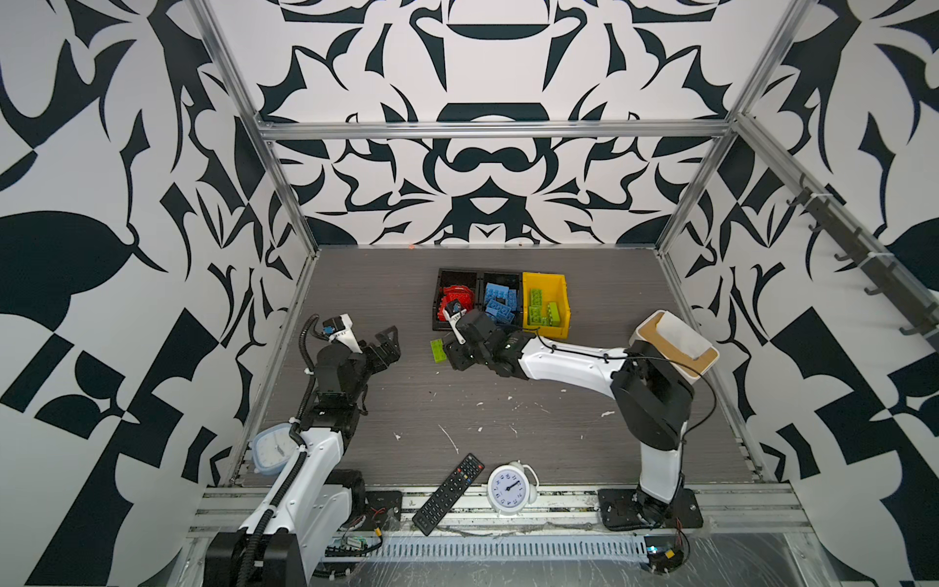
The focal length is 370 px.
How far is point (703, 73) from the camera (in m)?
0.874
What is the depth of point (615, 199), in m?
1.161
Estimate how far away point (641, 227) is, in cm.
123.1
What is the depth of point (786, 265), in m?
0.808
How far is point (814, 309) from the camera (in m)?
0.735
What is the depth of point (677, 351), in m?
0.944
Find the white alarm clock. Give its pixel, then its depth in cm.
(511, 487), 75.8 cm
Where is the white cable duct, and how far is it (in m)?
(606, 549), 0.718 m
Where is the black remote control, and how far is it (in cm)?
(438, 509), 74.0 cm
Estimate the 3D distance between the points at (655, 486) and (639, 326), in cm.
44.0
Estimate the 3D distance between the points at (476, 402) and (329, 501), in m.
0.396
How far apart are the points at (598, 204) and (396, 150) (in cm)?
63.6
